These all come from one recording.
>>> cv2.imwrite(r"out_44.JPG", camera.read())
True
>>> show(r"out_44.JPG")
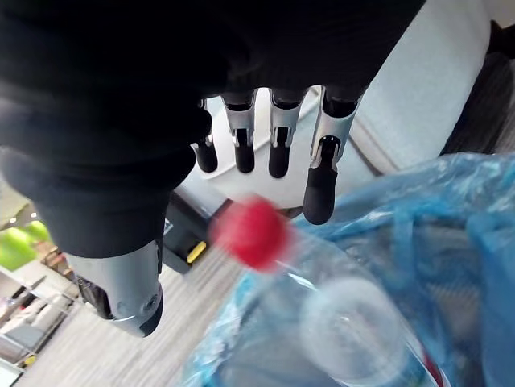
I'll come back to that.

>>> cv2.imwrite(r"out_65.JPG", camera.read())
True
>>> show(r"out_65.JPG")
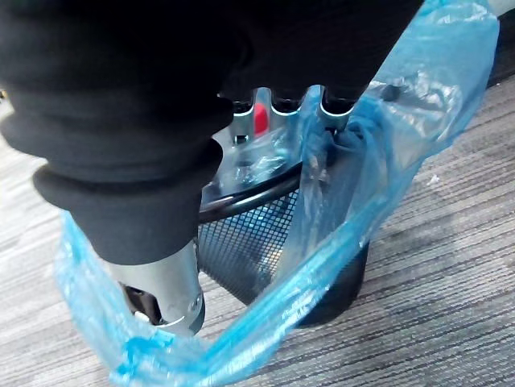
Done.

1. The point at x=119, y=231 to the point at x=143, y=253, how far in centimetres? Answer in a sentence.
The actual distance between the point at x=119, y=231 and the point at x=143, y=253 is close to 1.3 centimeters.
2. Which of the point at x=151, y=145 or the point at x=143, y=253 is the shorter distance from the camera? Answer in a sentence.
Comparing how far the point at x=151, y=145 and the point at x=143, y=253 are from the camera, the nearer is the point at x=151, y=145.
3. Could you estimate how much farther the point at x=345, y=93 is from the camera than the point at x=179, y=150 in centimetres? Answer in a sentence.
Along the optical axis, the point at x=345, y=93 lies beyond the point at x=179, y=150 by 3.8 centimeters.
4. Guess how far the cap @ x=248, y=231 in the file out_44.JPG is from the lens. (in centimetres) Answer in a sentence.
The camera sees the cap @ x=248, y=231 in the file out_44.JPG at a depth of 11.8 centimeters.
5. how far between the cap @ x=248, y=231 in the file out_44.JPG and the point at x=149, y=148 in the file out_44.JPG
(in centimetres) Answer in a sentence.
Measured point to point, the cap @ x=248, y=231 in the file out_44.JPG and the point at x=149, y=148 in the file out_44.JPG are 7.2 centimeters apart.
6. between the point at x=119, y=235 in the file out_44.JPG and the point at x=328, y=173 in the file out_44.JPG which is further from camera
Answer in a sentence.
Of the two, the point at x=119, y=235 in the file out_44.JPG and the point at x=328, y=173 in the file out_44.JPG, the farther is the point at x=328, y=173 in the file out_44.JPG.
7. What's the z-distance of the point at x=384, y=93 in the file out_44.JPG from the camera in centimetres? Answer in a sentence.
The camera is separated from the point at x=384, y=93 in the file out_44.JPG by 32.0 centimeters.
